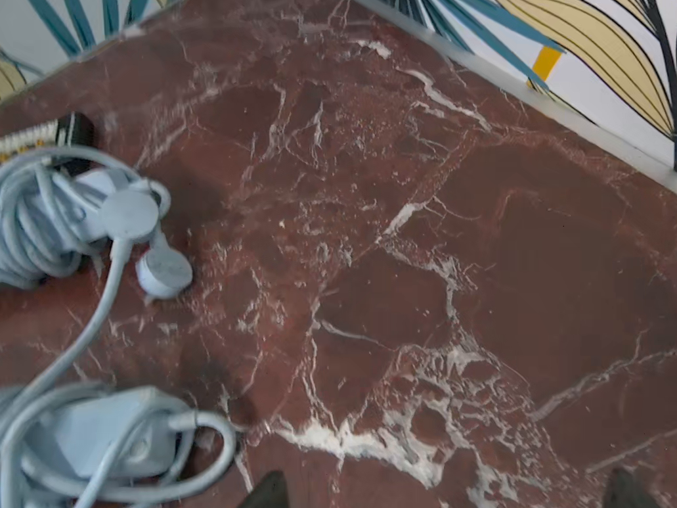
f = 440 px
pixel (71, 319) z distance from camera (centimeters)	41.4
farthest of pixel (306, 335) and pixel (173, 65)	pixel (173, 65)
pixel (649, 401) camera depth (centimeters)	24.1
